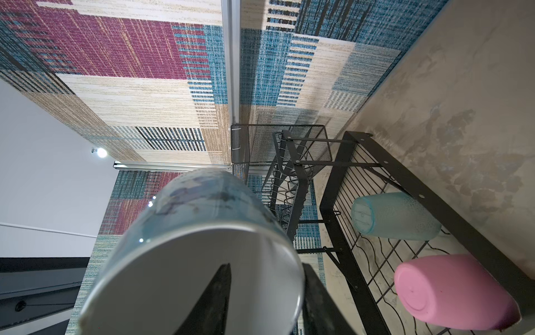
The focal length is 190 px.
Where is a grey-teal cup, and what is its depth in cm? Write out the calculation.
Position in the image: (396, 215)
Opposite edges: (394, 238), (398, 192)
Apparent size = √((398 - 394)² + (238 - 192)²) = 46 px
Actual size ≈ 7.3 cm
Depth = focal length × actual size / apparent size = 190 × 7.3 / 46 = 30.2 cm
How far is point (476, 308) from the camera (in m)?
0.21
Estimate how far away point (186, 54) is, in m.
0.43
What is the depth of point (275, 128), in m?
0.68
